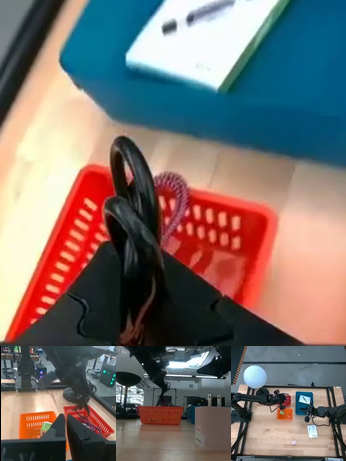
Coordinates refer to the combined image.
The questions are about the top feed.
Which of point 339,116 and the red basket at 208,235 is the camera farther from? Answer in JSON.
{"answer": "red basket at 208,235"}

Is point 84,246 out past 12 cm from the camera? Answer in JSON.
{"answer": true}

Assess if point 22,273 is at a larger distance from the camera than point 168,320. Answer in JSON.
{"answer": true}

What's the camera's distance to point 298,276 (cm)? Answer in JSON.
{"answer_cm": 24.2}

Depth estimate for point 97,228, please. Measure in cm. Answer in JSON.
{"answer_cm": 25.1}

